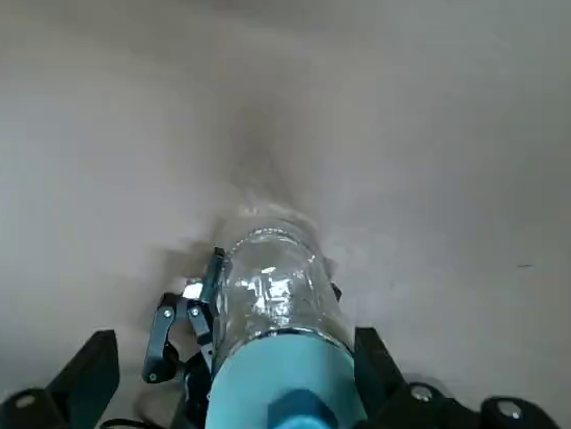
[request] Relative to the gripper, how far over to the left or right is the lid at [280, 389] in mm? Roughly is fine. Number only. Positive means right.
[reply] 15
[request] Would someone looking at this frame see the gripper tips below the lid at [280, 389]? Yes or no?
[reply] No.
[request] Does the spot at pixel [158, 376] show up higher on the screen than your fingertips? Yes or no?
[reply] No.
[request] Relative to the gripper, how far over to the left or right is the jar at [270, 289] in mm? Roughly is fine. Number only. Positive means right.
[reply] 13
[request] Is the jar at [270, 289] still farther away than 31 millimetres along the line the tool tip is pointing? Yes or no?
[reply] Yes.
